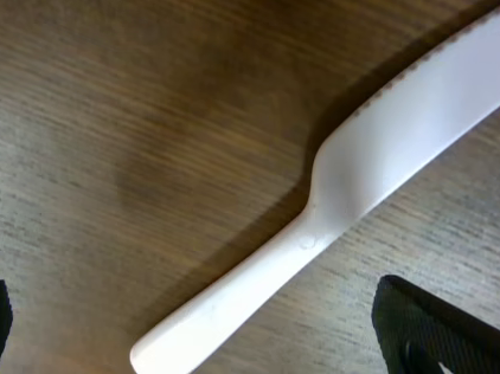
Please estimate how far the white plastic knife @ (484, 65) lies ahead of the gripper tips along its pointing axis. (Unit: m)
0.013 m.
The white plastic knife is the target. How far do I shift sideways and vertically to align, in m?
Right: 0.064 m, up: 0.055 m.
